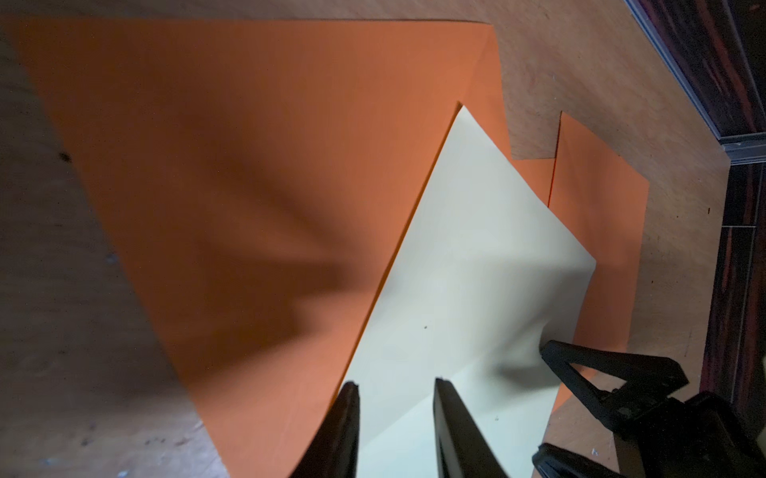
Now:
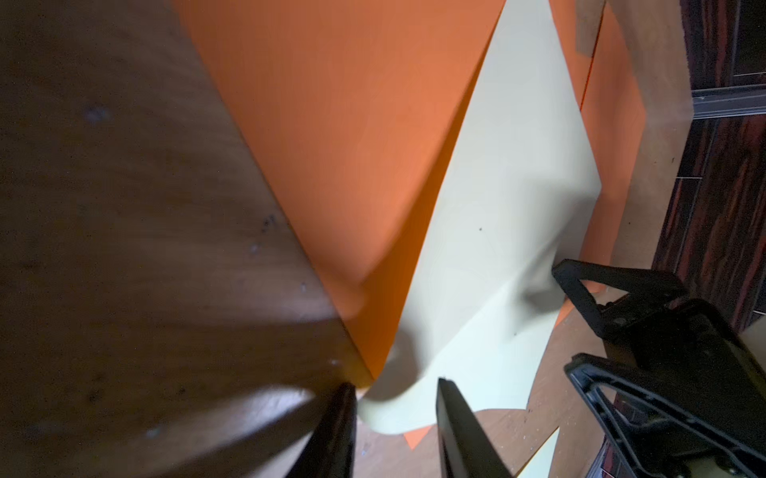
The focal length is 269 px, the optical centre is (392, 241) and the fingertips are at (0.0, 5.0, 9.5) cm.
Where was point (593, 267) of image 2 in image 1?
[580, 351]
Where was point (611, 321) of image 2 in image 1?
[615, 411]
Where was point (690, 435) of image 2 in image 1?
out of view
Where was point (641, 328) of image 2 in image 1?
[649, 422]
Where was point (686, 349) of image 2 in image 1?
[686, 451]
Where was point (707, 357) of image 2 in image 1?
[705, 463]
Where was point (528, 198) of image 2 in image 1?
[493, 280]
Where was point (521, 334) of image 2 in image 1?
[505, 411]
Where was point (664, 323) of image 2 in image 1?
[673, 418]
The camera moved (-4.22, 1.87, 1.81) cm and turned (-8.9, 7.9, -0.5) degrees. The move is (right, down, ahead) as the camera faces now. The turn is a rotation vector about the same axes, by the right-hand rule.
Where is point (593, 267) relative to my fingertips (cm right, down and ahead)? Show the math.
Match in image 1: (580, 351)
Lens distortion: small
Corrected for the turn = (580, 351) rotated by (8.9, -7.9, 0.5) degrees = (522, 300)
Shift in x = 522 - 593 = -71 px
Pixels from centre = 522 - 392 = 130 px
Depth = (focal length · move right - pixels from centre · move ahead) / shift = (269 · (-4.22) - 130 · 1.81) / (-71) = (-1135.18 - 235.3) / (-71) = -1370.48 / (-71) = 19.3 cm
Right of the camera ≈ 14.4 cm
Down from the camera ≈ 1.7 cm
Offset = (right, down, depth) - fingertips = (14.4, 1.7, 19.3) - (0.0, 5.0, 9.5) = (14.4, -3.3, 9.8) cm
If I closed now, would that point be between the fingertips? no
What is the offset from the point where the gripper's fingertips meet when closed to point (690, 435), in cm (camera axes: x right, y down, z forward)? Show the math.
Match in image 1: out of view, so can't triangulate
Depth ≈ 12.9 cm
Right of the camera ≈ 14.4 cm
Down from the camera ≈ 8.8 cm
Offset = (right, down, depth) - fingertips = (14.4, 8.8, 12.9) - (0.0, 5.0, 9.5) = (14.4, 3.8, 3.4) cm
If I closed now, would that point be between the fingertips? no
